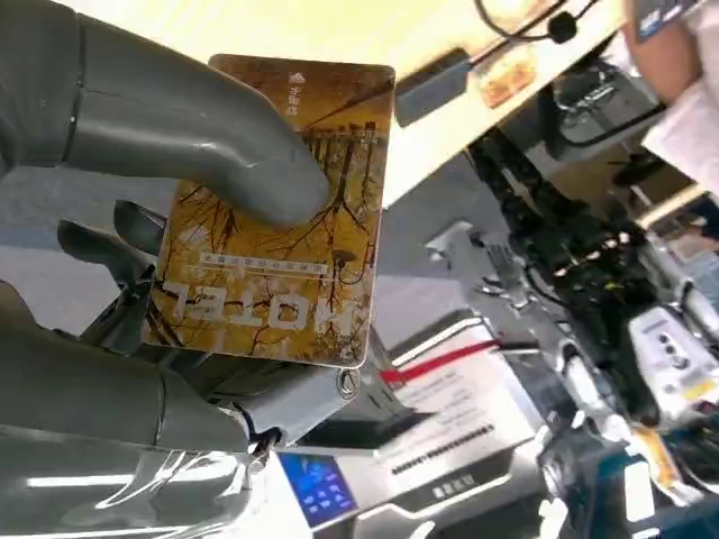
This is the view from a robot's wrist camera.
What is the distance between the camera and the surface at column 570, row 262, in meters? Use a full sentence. The camera is separated from the surface at column 570, row 262 by 1.977 m.
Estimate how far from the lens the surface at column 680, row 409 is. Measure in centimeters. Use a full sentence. The surface at column 680, row 409 sits 174.7 cm from the camera.
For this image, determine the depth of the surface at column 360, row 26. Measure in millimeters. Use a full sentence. The distance from the camera to the surface at column 360, row 26 is 325 mm.
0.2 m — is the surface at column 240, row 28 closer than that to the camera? nope
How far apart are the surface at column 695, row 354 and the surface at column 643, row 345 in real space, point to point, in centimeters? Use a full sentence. Between the surface at column 695, row 354 and the surface at column 643, row 345, the distance is 17.0 cm.
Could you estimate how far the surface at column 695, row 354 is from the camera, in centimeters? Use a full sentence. In camera coordinates, the surface at column 695, row 354 has a depth of 181.4 cm.
